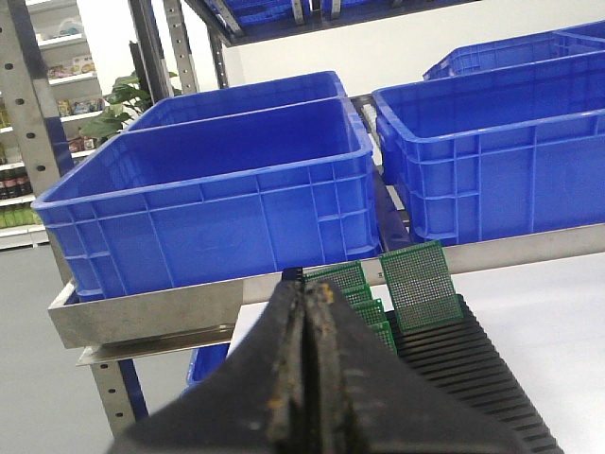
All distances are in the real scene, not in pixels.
pixel [307, 213] to pixel [20, 397] straight line	70 inches
deeper of pixel [465, 357] and pixel [307, 213]	pixel [307, 213]
depth of pixel [484, 200]	23 inches
measured depth of pixel [20, 397]	71 inches
